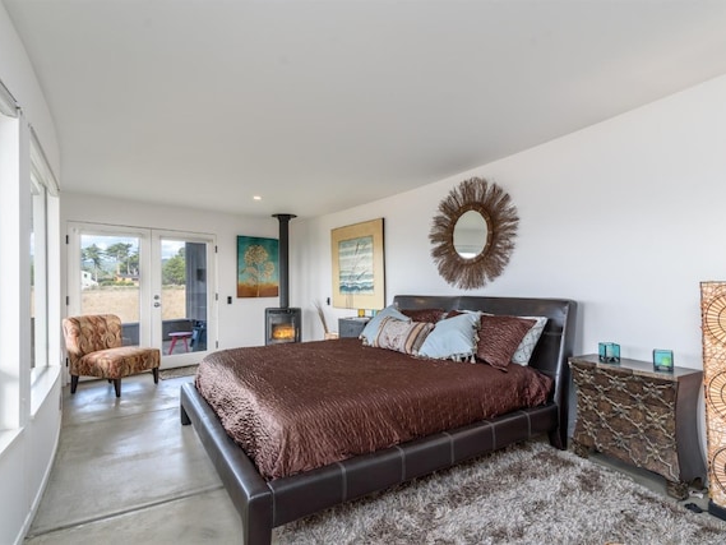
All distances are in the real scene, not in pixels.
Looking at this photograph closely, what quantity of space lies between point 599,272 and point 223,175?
358cm

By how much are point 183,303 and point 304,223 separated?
240 centimetres

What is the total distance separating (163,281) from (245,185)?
2.22 m

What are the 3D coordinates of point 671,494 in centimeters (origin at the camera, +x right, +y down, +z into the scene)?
(172, 124, 216)

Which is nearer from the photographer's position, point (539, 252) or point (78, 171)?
point (539, 252)

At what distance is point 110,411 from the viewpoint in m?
3.65

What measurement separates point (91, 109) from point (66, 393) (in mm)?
3415

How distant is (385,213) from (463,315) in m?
2.25

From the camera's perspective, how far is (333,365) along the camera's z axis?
2.77 meters

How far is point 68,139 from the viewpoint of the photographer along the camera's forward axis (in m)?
3.03

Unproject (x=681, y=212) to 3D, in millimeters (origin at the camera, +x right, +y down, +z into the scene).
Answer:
(2010, -378, 2445)

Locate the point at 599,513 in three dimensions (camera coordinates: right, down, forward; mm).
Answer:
(1219, 1247, 1995)

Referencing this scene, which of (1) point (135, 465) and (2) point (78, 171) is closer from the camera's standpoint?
(1) point (135, 465)

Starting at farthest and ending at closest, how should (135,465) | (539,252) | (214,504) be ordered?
(539,252), (135,465), (214,504)

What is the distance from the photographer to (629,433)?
235cm

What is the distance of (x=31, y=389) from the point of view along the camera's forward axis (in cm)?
216

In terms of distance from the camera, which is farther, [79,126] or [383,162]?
[383,162]

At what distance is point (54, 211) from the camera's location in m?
3.08

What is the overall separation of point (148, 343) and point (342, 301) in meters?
2.83

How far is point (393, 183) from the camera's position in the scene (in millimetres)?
4363

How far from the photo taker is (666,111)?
2503 millimetres

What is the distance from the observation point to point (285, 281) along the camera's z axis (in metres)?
6.19

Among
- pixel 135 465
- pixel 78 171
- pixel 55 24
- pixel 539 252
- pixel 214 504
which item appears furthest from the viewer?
pixel 78 171
